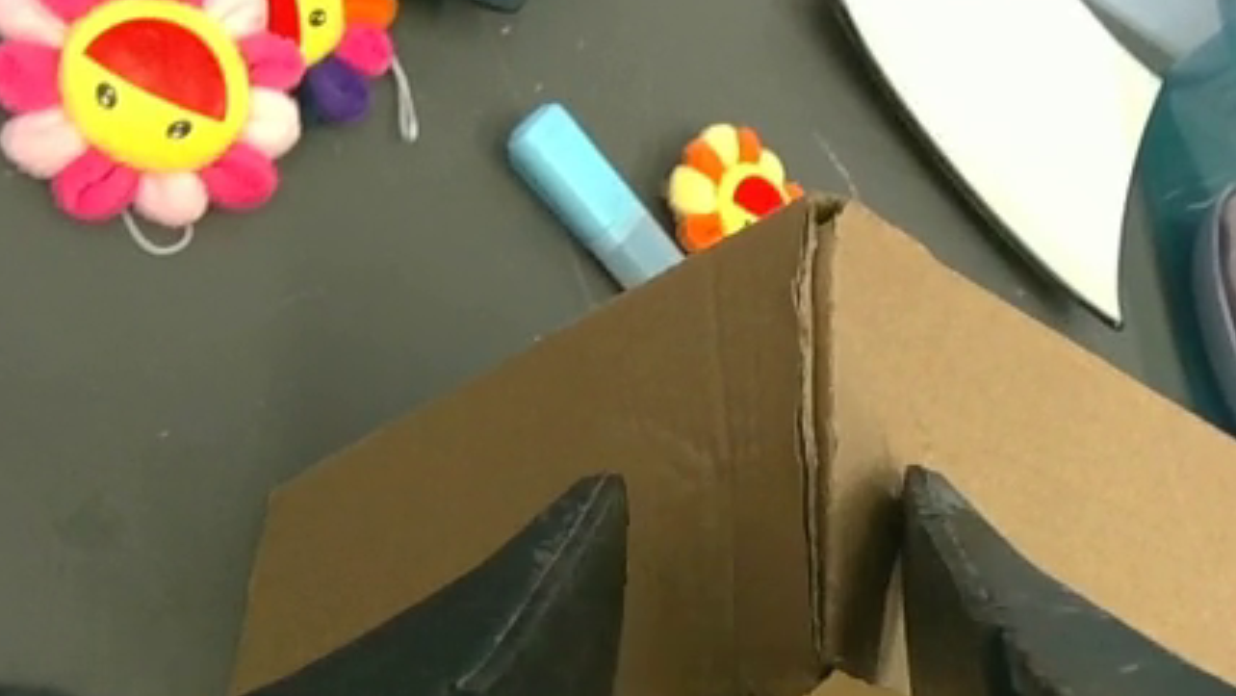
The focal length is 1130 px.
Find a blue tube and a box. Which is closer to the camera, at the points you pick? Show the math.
Blue tube: pixel (584, 194), depth: about 34.1 cm
Box: pixel (677, 440), depth: about 14.9 cm
Compare the depths: 14.9 < 34.1
Closer: box
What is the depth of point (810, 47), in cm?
47.5
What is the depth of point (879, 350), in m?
0.143
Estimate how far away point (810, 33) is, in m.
0.478
